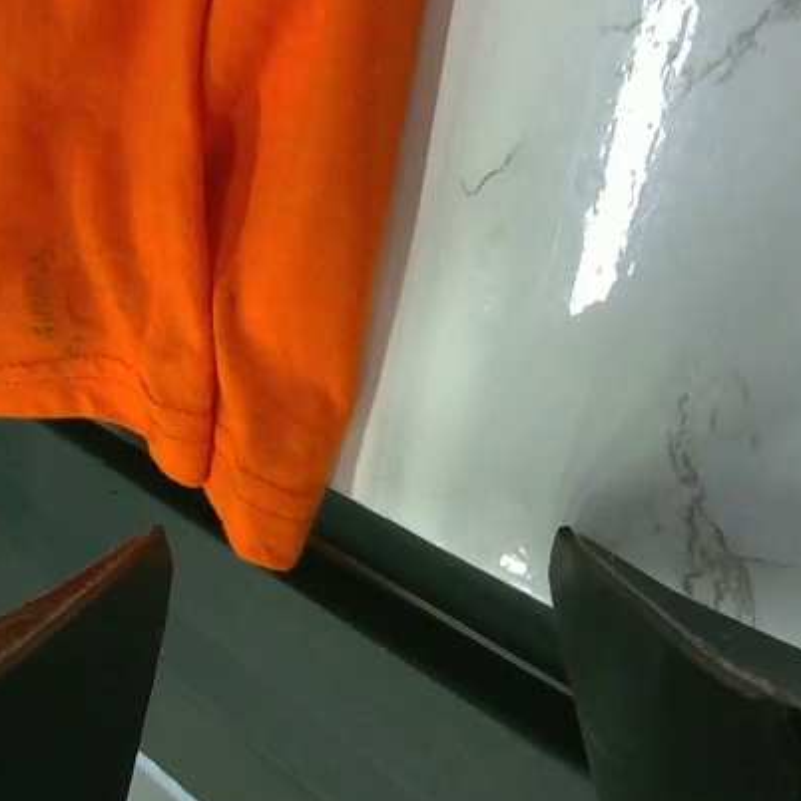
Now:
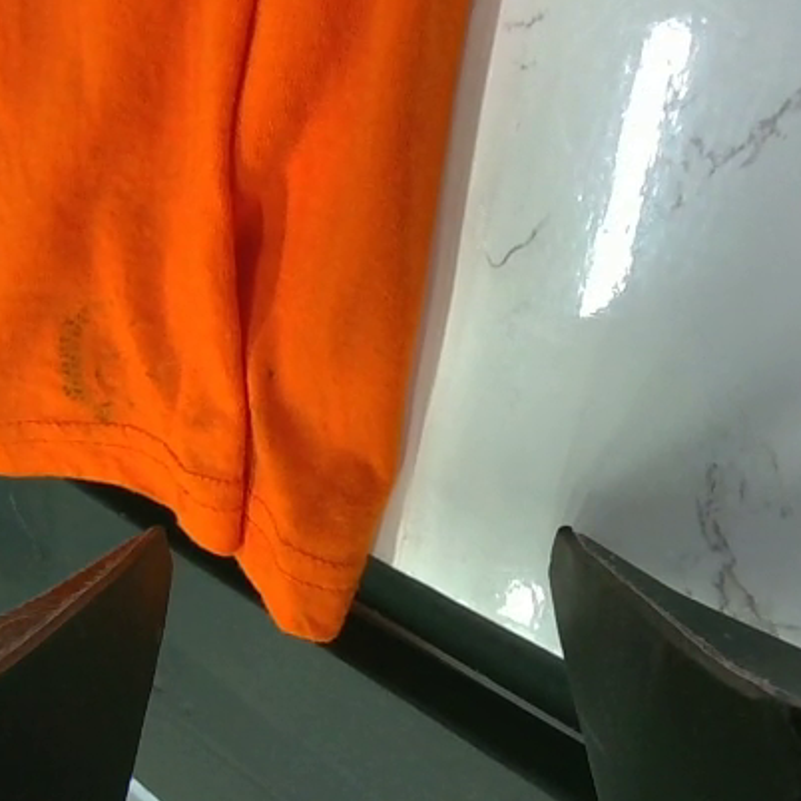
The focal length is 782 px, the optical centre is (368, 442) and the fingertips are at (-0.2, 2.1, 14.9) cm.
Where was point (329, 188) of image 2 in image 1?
[296, 106]
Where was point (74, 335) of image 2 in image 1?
[41, 272]
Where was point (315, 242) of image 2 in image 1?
[280, 163]
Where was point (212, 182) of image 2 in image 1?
[180, 102]
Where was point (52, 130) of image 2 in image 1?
[24, 51]
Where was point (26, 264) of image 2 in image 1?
out of view
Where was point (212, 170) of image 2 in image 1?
[180, 89]
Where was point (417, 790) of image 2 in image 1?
[388, 732]
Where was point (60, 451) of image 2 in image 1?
[33, 390]
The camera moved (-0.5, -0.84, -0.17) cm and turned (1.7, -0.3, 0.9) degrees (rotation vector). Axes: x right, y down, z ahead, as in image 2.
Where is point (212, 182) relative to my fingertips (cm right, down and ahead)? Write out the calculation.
Same point in image 1: (180, 102)
Lens distortion: small
Corrected for the turn = (180, 102) rotated by (-1.7, 0.3, -0.9) degrees = (182, 133)
Parallax in y = 133 - 182 = -49 px
Pixels from centre = 133 - 442 = -309 px
Depth = (focal length * move down - pixels from centre * move ahead) / parallax = (782 * (-0.84) - (-309) * (-0.17)) / (-49) = (-656.88 - 52.53) / (-49) = -709.41 / (-49) = 14.5 cm
Right of the camera = (x - centre x) * depth / focal length = (212 - 368) * 14.5 / 782 = -2.9 cm
Down from the camera = (y - centre y) * depth / focal length = (182 - 442) * 14.5 / 782 = -4.8 cm
From the fingertips = (right, down, depth) - fingertips = (-2.9, -4.8, 14.5) - (-0.2, 2.1, 14.9) = (-2.7, -6.9, -0.4) cm
Between the fingers? no
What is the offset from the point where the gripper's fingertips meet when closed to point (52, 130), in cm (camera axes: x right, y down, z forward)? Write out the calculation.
Same point in image 1: (24, 51)
Lens distortion: small
Corrected for the turn = (24, 51) rotated by (-1.7, 0.3, -0.9) degrees = (28, 86)
Parallax in y = 86 - 130 = -44 px
Pixels from centre = 86 - 442 = -356 px
Depth = (focal length * move down - pixels from centre * move ahead) / parallax = (782 * (-0.84) - (-356) * (-0.17)) / (-44) = (-656.88 - 60.52) / (-44) = -717.4 / (-44) = 16.3 cm
Right of the camera = (x - centre x) * depth / focal length = (52 - 368) * 16.3 / 782 = -6.6 cm
Down from the camera = (y - centre y) * depth / focal length = (130 - 442) * 16.3 / 782 = -6.5 cm
From the fingertips = (right, down, depth) - fingertips = (-6.6, -6.5, 16.3) - (-0.2, 2.1, 14.9) = (-6.4, -8.6, 1.4) cm
Between the fingers? no
